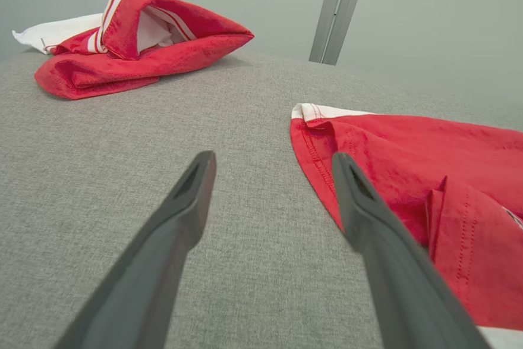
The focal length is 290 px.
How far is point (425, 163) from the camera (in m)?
0.221
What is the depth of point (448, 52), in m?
0.705
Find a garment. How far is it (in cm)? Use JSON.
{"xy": [158, 37], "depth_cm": 32.4}
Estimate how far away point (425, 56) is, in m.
0.717
